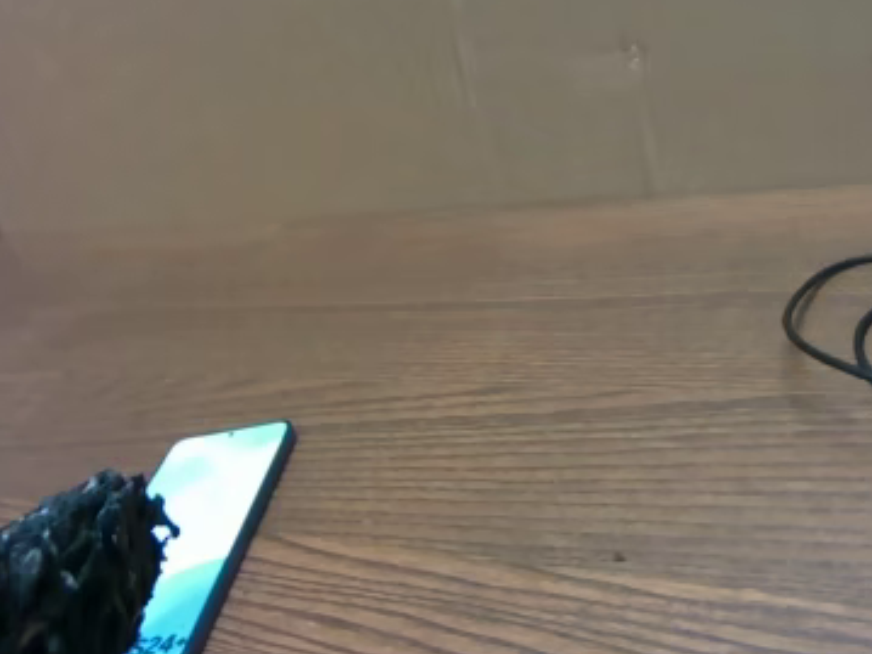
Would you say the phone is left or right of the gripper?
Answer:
Left.
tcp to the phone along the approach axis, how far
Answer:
10.0 inches.
